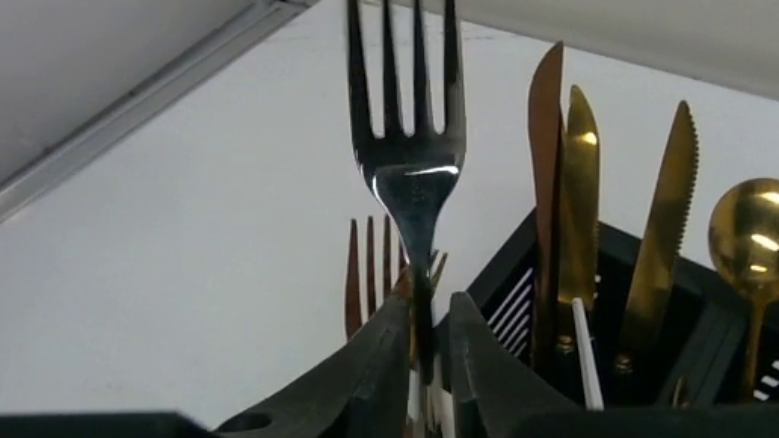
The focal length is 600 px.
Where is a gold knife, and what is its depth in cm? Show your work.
Position in the image: (651, 284)
Endpoints: (644, 235), (679, 244)
Span in pixels = √((679 − 644)² + (244 − 235)²) = 36 px
Real span ≈ 1.4 cm
Depth = focal length × real span ÷ span in pixels = 600 × 1.4 ÷ 36 = 23.3 cm
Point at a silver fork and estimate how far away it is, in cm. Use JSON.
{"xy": [409, 171], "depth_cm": 13.9}
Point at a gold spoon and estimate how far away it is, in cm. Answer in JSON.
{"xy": [758, 236], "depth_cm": 23.2}
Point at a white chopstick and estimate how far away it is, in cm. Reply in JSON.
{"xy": [588, 361], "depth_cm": 26.0}
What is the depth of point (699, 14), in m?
0.547
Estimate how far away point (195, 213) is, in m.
0.473
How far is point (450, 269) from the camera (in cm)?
42.0
